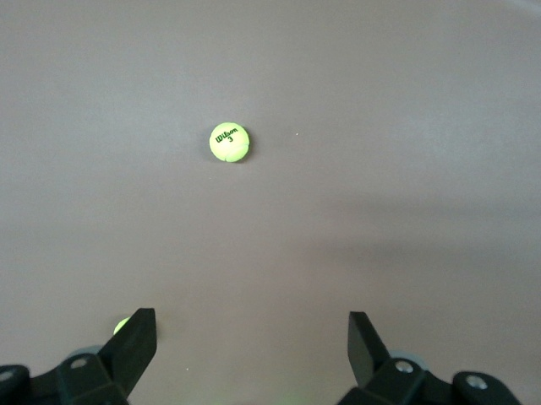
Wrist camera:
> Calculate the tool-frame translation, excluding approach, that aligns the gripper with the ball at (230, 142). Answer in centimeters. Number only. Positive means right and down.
-6.2, -13.5
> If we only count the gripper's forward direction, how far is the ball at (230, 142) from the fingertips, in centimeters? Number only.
39.5
